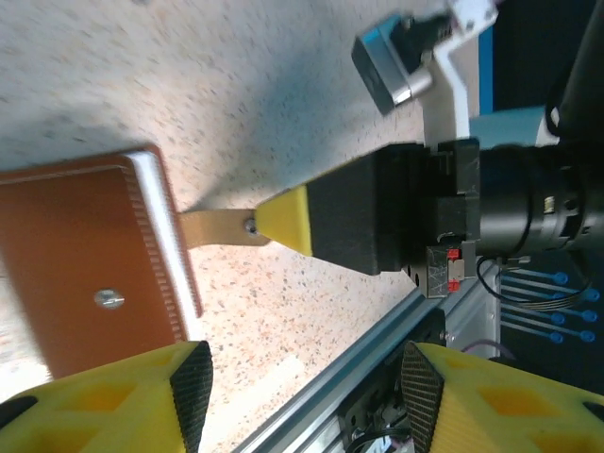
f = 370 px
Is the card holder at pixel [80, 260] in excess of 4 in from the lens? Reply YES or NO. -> YES.
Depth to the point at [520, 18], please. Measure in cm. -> Estimated at 48.4 cm.
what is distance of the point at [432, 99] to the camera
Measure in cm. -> It's roughly 18.2 cm from the lens.
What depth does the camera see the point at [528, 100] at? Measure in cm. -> Its depth is about 50.8 cm.
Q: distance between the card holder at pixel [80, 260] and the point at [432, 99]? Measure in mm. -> Just about 175 mm.
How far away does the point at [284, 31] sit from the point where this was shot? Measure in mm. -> 246 mm.
